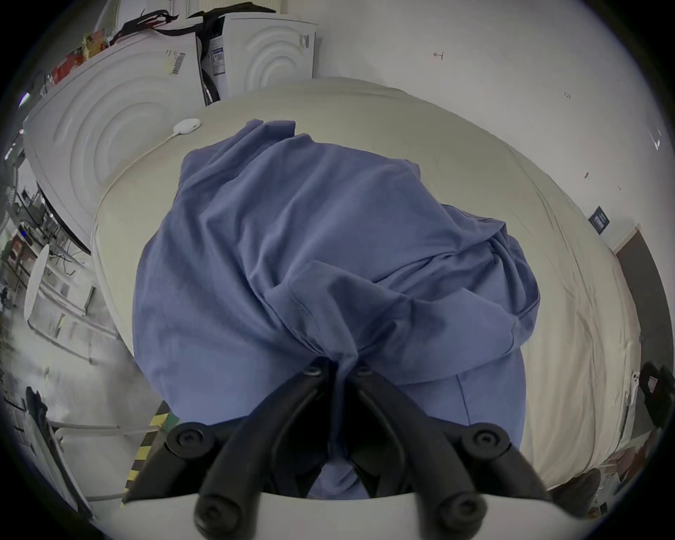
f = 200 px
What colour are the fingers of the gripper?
The gripper's fingers are black.
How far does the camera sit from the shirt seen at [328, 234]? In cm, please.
The camera is 13.6cm from the shirt seen at [328, 234].
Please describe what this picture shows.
A black gripper holds a crumpled piece of blue fabric over a padded, cream-covered surface, with white panels and chairs in the background.
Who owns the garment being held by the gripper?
The photo does not show who owns it.
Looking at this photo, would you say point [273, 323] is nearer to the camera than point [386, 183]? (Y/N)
Y.
